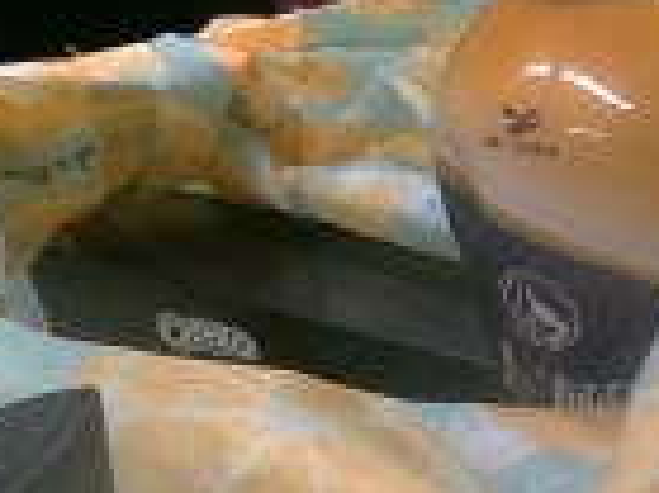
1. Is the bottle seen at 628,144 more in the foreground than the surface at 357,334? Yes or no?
yes
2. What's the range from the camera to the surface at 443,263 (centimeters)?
around 25.4 centimeters
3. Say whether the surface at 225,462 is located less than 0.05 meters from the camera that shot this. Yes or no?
no
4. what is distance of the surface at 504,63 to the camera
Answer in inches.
around 5.5 inches
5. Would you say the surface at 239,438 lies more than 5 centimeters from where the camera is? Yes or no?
yes
